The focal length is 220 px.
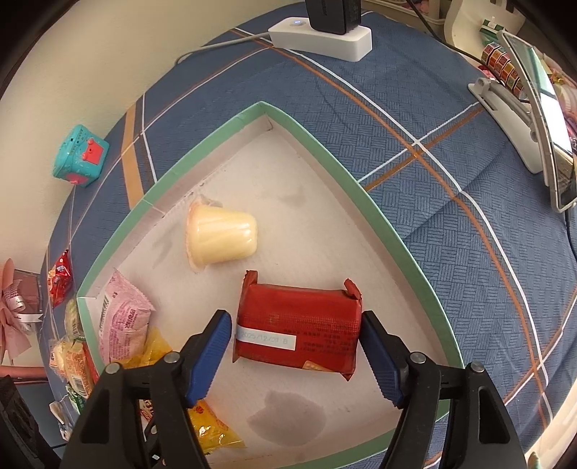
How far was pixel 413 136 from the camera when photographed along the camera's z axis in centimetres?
13.0

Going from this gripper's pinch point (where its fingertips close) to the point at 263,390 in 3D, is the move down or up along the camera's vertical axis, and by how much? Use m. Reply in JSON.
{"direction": "down", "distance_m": 0.056}

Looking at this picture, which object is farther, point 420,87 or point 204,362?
point 420,87

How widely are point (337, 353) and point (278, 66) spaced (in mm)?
262

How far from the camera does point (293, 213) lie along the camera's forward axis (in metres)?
0.142

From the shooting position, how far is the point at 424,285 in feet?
0.305

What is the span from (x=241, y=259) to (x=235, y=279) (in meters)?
0.014

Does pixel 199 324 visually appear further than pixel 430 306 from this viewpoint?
Yes

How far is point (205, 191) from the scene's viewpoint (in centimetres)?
16.4

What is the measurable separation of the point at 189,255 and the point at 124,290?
0.302ft

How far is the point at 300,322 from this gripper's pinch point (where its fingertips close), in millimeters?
25

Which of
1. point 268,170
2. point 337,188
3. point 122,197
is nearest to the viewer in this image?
point 337,188

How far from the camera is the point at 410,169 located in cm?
12.8

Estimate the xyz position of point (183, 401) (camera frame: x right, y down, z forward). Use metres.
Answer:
(-0.036, 0.049, 0.055)

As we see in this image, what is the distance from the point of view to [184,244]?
16.1 centimetres

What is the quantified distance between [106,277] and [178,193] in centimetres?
13.6

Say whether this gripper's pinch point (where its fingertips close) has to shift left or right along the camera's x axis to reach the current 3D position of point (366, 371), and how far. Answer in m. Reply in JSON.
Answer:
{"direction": "right", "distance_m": 0.044}

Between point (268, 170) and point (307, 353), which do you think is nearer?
point (307, 353)

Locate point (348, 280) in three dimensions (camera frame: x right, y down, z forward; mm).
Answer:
(30, 14, 116)

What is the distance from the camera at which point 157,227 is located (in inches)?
6.81

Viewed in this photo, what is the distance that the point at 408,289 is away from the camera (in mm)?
112

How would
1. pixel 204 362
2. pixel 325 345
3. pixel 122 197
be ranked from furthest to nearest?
pixel 122 197
pixel 325 345
pixel 204 362

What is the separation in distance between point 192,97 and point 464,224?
294 millimetres

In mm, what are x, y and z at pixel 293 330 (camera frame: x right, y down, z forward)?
(1, 38, 105)

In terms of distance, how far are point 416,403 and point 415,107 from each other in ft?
0.647

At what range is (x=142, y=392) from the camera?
58mm

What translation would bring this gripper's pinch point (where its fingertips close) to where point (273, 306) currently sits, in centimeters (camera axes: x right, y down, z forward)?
(-1.1, -1.1, -2.1)
